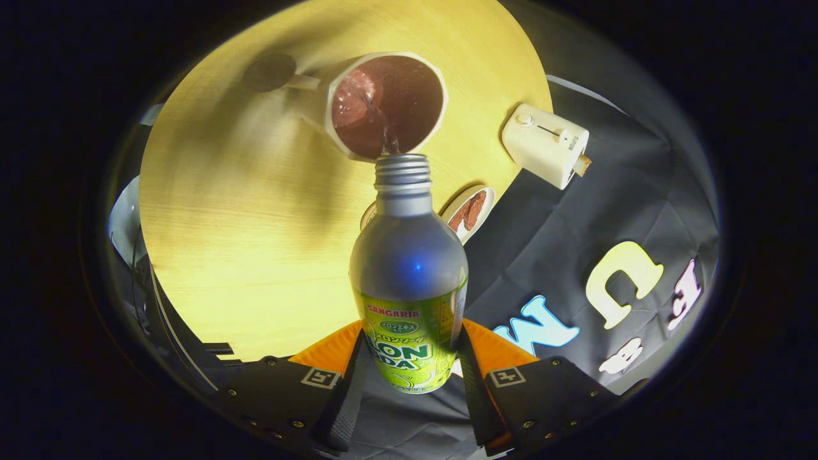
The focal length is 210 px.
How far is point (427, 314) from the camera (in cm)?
9.1
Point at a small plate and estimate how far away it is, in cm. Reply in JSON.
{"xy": [452, 208], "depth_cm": 43.9}
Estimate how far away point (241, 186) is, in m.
0.165
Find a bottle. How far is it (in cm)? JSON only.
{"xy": [407, 262], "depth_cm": 8.6}
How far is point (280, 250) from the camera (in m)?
0.260
